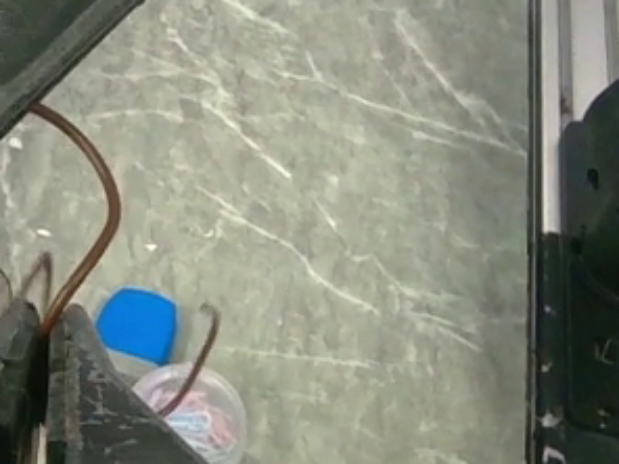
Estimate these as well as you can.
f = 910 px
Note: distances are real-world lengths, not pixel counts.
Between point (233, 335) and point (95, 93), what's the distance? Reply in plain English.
Somewhere around 20.3 cm.
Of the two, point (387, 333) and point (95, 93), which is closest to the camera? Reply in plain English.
Point (387, 333) is nearer the lens.
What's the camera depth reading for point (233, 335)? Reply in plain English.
The camera is 50.9 cm from point (233, 335).
